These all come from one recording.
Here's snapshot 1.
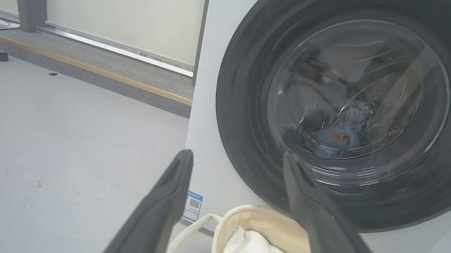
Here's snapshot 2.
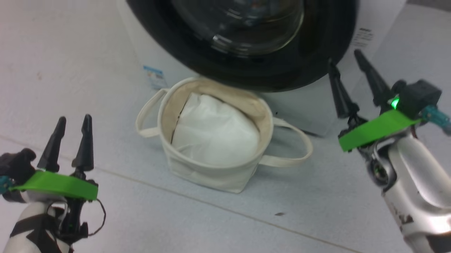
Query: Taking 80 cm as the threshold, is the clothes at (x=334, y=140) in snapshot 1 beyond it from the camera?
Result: No
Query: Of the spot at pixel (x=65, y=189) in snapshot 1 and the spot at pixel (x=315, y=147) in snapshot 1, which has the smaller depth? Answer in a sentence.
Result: Of the spot at pixel (x=65, y=189) in snapshot 1 and the spot at pixel (x=315, y=147) in snapshot 1, the shallower in depth is the spot at pixel (x=315, y=147) in snapshot 1.
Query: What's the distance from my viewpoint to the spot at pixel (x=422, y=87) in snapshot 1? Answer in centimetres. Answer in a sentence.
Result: The distance from the camera to the spot at pixel (x=422, y=87) in snapshot 1 comes out to 35.3 cm.
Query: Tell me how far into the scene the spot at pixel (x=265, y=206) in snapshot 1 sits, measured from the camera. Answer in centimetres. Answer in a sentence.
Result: The distance from the camera to the spot at pixel (x=265, y=206) in snapshot 1 comes out to 54.5 cm.
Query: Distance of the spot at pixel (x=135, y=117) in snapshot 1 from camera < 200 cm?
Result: Yes
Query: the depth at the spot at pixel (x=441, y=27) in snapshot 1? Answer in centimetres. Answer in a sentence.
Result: In camera coordinates, the spot at pixel (x=441, y=27) in snapshot 1 has a depth of 29.3 cm.
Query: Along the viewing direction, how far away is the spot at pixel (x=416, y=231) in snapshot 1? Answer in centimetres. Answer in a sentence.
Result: The image puts the spot at pixel (x=416, y=231) in snapshot 1 at a depth of 44.1 cm.
